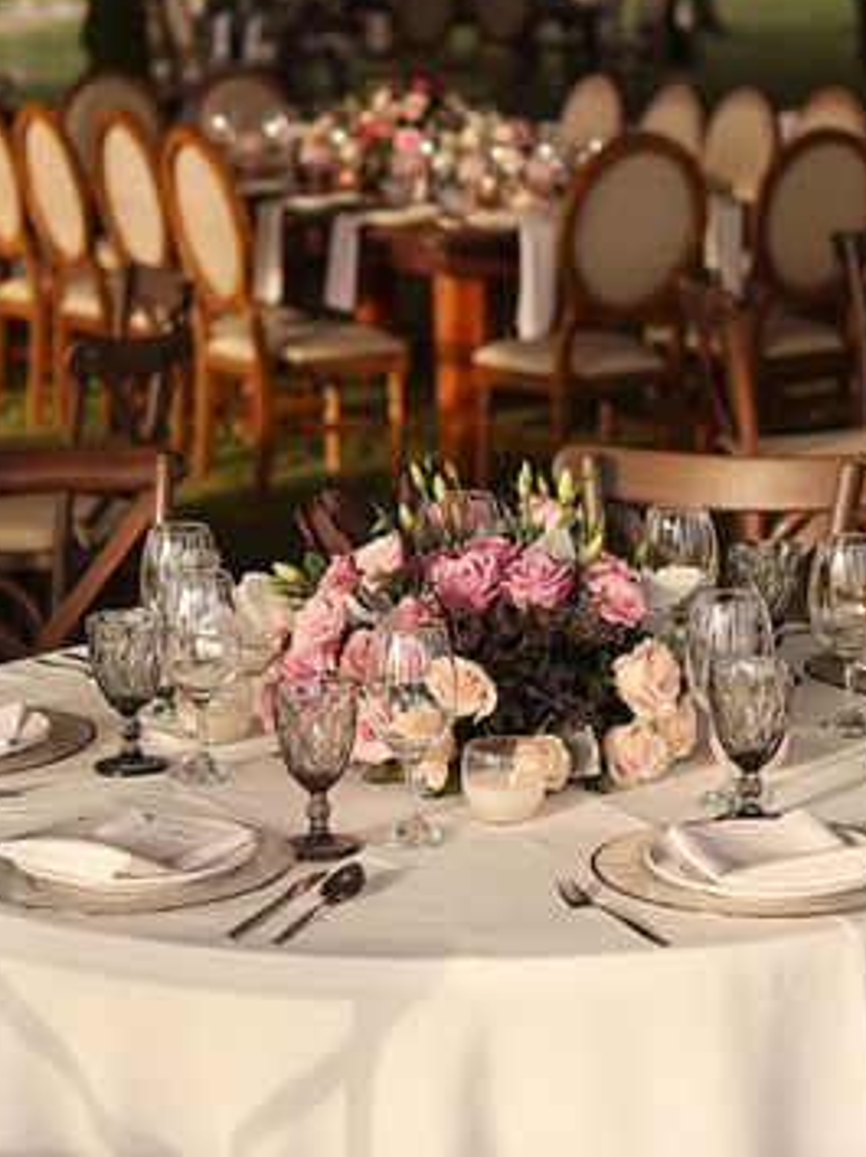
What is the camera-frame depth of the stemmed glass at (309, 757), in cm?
313.7
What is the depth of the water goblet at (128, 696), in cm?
343.9
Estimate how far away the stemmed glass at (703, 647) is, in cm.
333.6
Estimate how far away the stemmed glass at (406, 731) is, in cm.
328.5
